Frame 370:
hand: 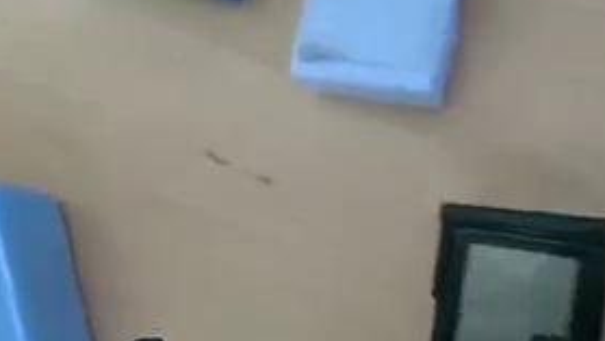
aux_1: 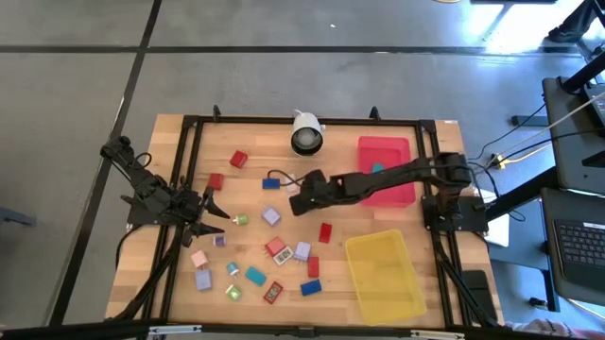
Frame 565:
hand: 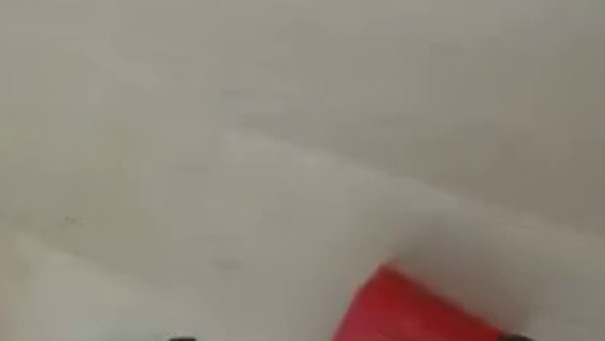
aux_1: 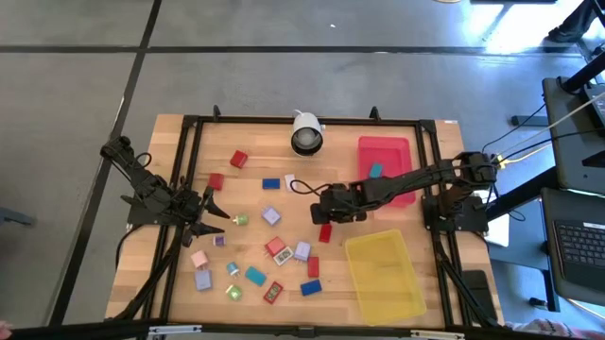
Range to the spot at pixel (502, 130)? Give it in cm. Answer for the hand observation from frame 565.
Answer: About 14.0cm.
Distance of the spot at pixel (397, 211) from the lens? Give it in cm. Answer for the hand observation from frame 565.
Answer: About 15.1cm.
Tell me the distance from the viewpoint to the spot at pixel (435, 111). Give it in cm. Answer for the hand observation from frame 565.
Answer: About 14.4cm.
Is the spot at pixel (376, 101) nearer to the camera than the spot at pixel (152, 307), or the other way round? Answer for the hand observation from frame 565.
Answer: The spot at pixel (376, 101).
